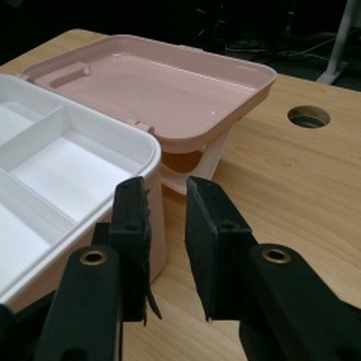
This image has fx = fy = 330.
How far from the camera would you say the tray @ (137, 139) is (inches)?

8.6 inches

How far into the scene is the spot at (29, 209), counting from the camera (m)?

0.206 metres

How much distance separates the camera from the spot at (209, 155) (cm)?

28.7 centimetres

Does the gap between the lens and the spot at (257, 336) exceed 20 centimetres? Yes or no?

no

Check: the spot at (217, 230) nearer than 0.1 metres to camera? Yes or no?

yes

